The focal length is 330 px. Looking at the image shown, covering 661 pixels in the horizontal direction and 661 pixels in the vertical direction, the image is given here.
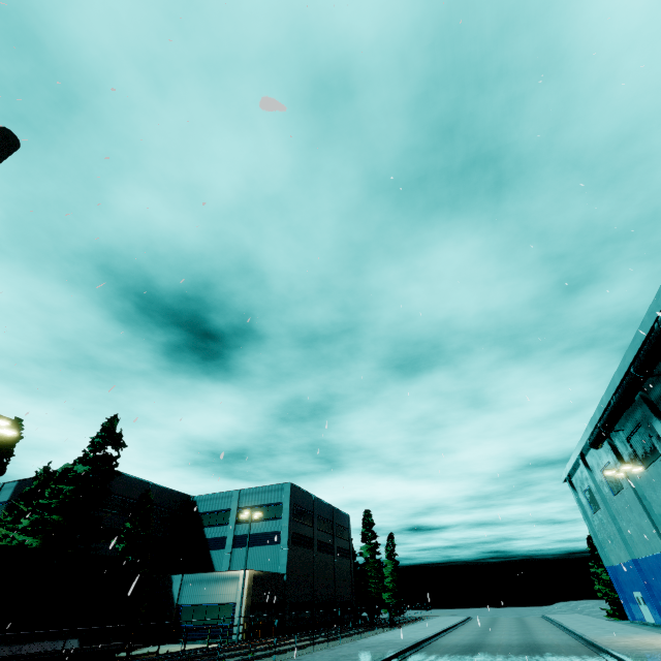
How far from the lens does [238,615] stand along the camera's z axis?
30.5 metres

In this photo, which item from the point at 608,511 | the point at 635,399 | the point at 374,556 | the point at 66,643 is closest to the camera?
the point at 66,643

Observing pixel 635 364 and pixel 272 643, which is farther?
pixel 272 643

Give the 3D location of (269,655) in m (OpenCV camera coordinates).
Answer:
(-3.68, 19.47, 19.81)

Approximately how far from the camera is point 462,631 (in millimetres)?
35062

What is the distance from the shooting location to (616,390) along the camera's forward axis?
26734 mm

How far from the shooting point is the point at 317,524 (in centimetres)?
4969

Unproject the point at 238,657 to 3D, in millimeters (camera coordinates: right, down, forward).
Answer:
(-5642, 19951, 20172)

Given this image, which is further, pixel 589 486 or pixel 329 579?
pixel 329 579

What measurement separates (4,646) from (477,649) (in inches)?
1046

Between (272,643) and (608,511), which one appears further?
(608,511)

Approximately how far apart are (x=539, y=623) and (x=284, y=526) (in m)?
34.8

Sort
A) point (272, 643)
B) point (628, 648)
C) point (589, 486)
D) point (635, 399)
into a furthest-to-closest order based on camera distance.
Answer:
point (589, 486)
point (272, 643)
point (635, 399)
point (628, 648)

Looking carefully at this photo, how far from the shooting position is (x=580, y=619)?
138 ft

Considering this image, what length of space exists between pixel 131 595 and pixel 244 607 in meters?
11.3

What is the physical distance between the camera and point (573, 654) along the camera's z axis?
19.3 metres

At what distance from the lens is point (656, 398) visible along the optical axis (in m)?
23.4

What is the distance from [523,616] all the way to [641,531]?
4124cm

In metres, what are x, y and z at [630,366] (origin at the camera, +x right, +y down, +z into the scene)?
(21.67, 2.57, 23.88)

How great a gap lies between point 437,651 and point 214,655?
1477 centimetres

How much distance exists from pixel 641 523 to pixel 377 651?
2730 centimetres

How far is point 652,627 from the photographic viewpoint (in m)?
32.0

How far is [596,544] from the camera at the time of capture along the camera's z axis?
1666 inches
